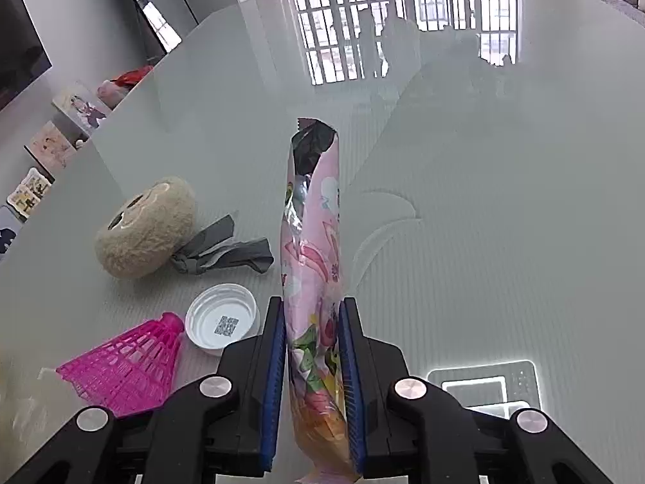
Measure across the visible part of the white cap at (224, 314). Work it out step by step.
Physical size ≈ 4.2 cm
Opposite edges: (186, 335), (255, 298)
Size in the image = √((255 − 186)² + (335 − 298)²) = 78 px
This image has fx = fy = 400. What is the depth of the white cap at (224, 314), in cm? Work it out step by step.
Distance = focal length × physical size / size in the image = 400 × 4.2 / 78 = 21.5 cm
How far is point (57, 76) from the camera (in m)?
1.236
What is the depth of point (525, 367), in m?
0.153
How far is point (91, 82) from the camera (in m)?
1.448
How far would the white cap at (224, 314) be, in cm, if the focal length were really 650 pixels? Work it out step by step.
Distance = focal length × physical size / size in the image = 650 × 4.2 / 78 = 35.0 cm
